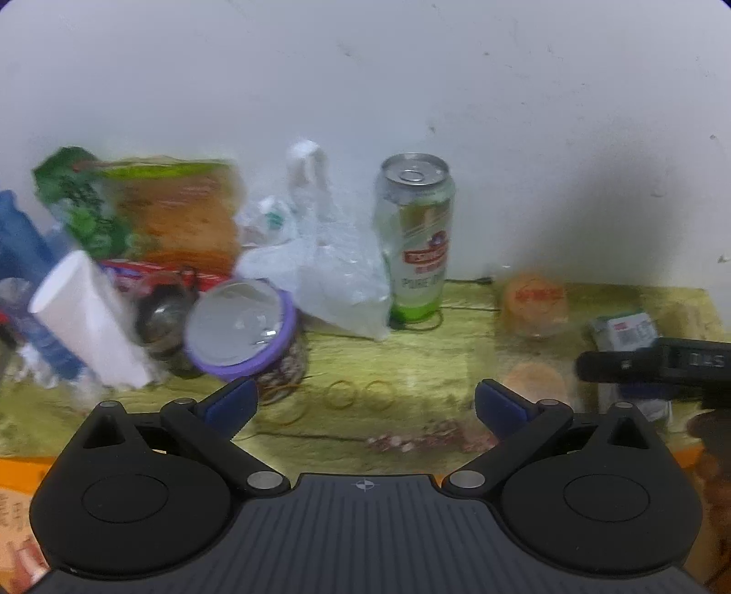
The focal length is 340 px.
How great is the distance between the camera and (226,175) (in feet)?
0.966

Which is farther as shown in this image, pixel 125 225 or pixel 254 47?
pixel 125 225

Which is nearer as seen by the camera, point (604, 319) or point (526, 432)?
point (526, 432)

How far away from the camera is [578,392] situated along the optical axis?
28.5 cm

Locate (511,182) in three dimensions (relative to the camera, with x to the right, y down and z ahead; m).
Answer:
(0.132, -0.108, 0.281)

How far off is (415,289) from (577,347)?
192mm

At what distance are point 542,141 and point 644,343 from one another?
0.231 metres

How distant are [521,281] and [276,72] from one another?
30.0cm

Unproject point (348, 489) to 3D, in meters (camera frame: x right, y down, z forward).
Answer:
(-0.004, 0.037, 0.060)

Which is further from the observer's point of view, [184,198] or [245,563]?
[184,198]

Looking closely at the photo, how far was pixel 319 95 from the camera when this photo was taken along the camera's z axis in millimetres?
235

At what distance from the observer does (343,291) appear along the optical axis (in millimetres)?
265

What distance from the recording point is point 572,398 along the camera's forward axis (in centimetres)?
28.2

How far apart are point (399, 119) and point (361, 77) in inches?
1.87

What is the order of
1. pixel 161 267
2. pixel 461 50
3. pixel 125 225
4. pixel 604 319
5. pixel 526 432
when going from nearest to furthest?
pixel 526 432, pixel 461 50, pixel 604 319, pixel 125 225, pixel 161 267

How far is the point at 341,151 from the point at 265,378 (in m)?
0.201

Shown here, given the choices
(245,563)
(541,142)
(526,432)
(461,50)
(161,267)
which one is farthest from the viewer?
(161,267)

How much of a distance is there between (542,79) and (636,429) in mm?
256

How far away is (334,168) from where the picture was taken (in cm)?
28.4

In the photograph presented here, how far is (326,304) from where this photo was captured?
27.4 cm

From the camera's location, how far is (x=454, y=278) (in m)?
0.382

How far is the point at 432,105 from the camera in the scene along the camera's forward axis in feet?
0.773

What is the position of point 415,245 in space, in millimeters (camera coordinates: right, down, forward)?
(38, -44, 267)
